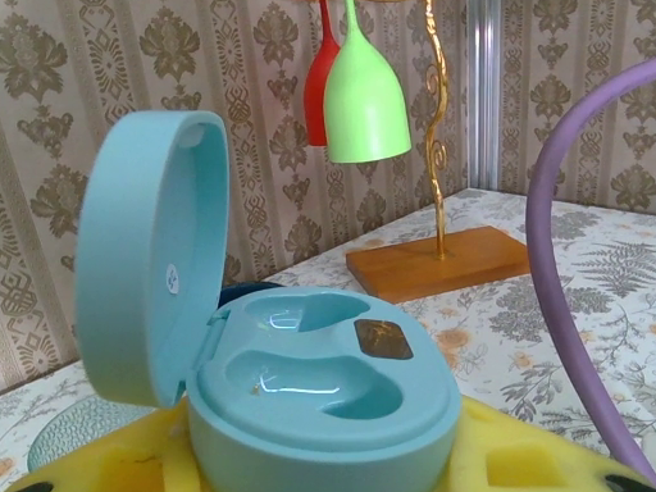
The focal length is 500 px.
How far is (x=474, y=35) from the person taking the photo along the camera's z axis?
85.9cm

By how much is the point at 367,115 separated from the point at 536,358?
0.262m

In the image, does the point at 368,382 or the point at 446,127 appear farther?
the point at 446,127

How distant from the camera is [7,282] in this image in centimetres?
46.6

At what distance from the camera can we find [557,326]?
136 mm

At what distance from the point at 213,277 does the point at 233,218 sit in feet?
1.741

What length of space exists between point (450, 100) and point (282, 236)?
1.346 feet

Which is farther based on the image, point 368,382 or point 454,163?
point 454,163

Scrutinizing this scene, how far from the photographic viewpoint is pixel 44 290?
0.490 meters

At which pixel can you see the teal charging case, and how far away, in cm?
(314,424), 5.8 cm

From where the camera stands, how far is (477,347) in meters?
0.464

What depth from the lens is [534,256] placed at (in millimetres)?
144

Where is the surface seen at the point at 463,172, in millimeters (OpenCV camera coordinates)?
(255, -139, 944)

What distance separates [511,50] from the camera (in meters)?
0.849

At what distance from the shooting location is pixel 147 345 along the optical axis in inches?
2.21

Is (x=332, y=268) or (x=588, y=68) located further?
(x=588, y=68)

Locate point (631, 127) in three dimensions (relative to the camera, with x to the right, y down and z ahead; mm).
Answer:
(457, -179, 753)

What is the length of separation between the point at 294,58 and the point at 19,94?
0.320 metres
